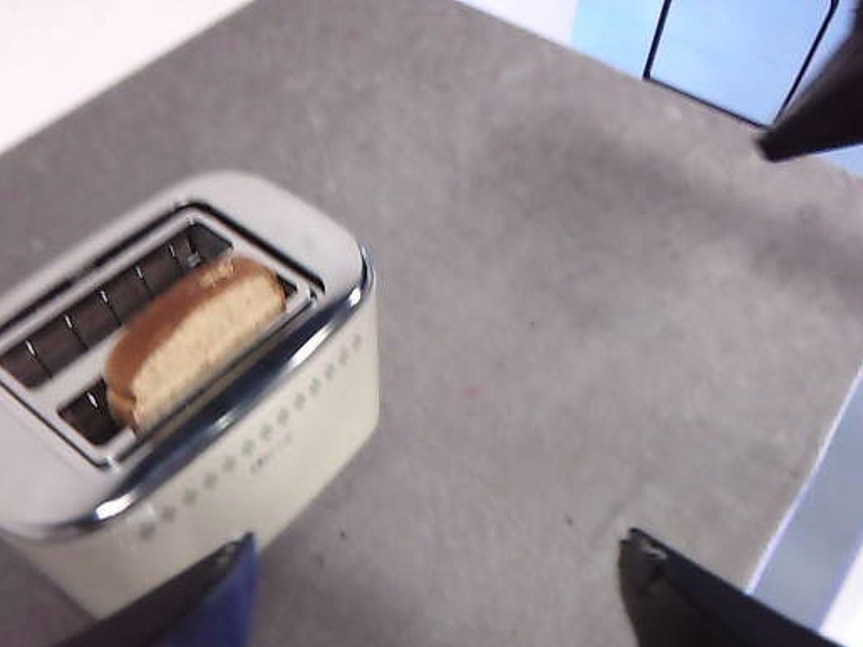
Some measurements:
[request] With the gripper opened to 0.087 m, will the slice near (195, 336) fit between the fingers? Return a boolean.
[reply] true
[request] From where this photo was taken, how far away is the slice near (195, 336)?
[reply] 398 mm
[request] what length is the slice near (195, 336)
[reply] 115 mm
